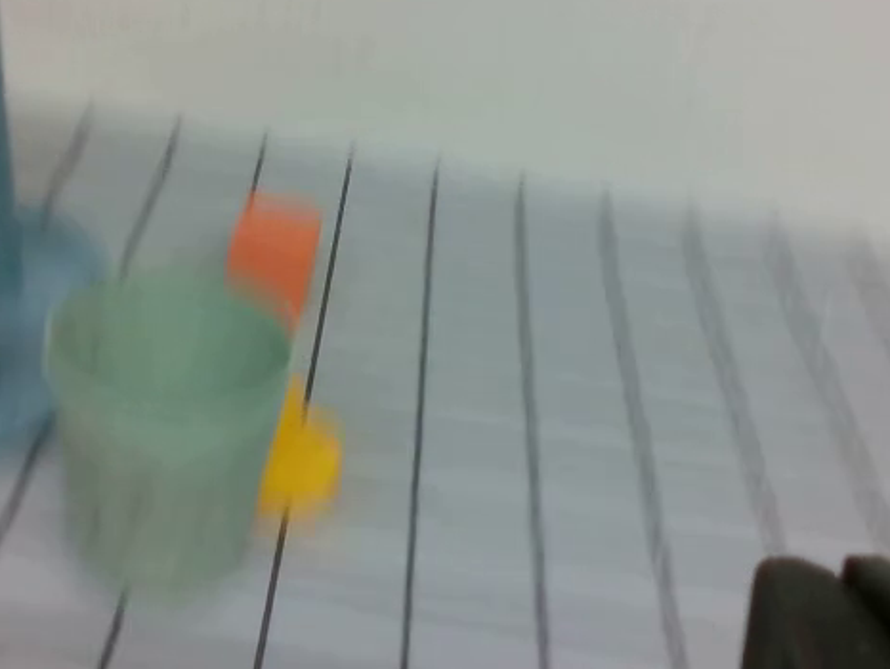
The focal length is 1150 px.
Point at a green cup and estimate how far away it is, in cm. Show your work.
Pixel: (167, 364)
Edges: (60, 413), (267, 447)
Span in pixels = sqrt((267 - 60)^2 + (447 - 413)^2) = 210 px
True span ≈ 6.9 cm
Distance from the camera = focal length * true span / span in pixels = 1150 * 6.9 / 210 = 37.8 cm
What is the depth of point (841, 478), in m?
0.518
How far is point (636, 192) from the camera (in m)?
0.625
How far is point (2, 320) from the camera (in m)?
0.492
